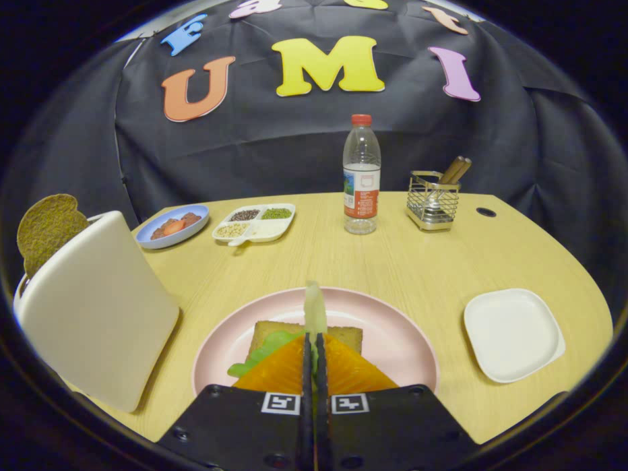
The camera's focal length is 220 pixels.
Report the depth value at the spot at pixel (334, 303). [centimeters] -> Somewhere near 22.5 cm.
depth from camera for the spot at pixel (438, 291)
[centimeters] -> 24.1 cm, roughly.
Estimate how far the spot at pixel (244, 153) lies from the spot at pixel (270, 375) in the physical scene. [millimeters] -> About 750 mm.
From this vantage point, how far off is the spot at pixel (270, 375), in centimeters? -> I'd say 8.3 cm.
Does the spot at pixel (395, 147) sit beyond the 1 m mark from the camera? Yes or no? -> No
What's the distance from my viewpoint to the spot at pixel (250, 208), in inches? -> I'd say 20.5 in.
